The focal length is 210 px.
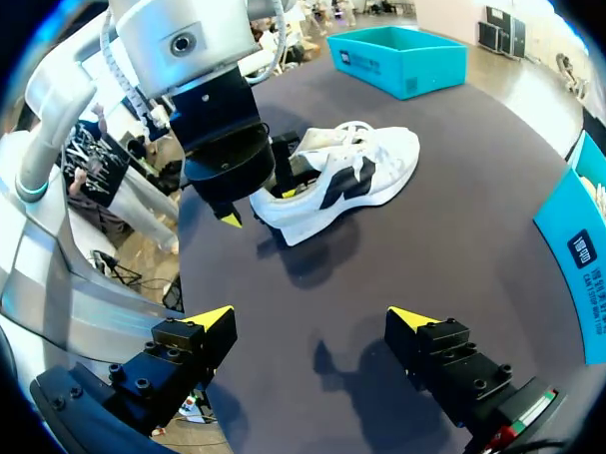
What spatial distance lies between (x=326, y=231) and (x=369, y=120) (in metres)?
0.29

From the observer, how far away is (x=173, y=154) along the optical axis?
9.052 feet

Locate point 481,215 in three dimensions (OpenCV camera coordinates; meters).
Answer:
(0.280, -0.022, 0.242)

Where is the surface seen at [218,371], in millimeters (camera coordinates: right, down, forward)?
(-143, 235, 264)

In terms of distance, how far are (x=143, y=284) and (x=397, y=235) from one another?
2.24m

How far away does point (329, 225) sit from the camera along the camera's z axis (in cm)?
32.3

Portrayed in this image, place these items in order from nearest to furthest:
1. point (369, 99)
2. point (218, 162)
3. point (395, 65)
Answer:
1. point (218, 162)
2. point (395, 65)
3. point (369, 99)

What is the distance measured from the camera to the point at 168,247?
1.56m

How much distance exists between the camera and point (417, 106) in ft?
1.29

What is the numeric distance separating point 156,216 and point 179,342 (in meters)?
2.36

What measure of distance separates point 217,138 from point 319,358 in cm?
27.3

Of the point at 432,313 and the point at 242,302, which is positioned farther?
the point at 242,302

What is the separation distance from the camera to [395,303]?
23.8cm

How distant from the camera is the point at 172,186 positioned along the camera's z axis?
200.5 cm

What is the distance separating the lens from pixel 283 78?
0.71 metres

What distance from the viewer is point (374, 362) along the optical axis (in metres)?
0.21

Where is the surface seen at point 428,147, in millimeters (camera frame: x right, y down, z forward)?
(240, -157, 331)

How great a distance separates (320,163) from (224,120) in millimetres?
145

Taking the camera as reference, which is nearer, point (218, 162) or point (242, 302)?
point (218, 162)

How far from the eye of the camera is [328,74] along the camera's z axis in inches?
23.86

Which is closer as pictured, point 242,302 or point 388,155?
point 388,155

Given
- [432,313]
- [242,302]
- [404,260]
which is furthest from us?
[242,302]

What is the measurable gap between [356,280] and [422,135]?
322 mm
